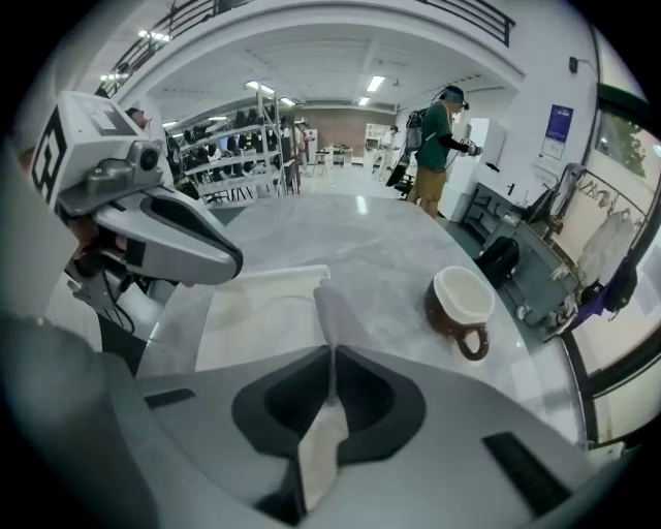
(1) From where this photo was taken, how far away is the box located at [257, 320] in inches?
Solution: 5.7 in
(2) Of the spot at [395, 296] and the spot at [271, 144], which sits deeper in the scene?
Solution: The spot at [271, 144]
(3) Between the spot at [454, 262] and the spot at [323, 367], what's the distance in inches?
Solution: 15.0 in
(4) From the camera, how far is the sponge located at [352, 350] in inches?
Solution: Not in view
